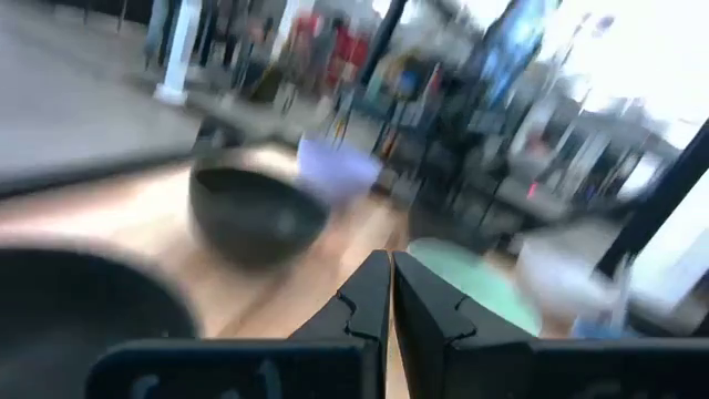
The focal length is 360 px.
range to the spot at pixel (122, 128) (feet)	6.6
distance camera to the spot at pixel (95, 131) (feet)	6.2
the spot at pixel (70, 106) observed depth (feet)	6.5
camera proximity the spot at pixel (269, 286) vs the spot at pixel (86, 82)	spot at pixel (269, 286)
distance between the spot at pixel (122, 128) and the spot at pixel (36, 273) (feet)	7.1
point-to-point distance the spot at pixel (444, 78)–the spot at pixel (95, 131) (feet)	6.6
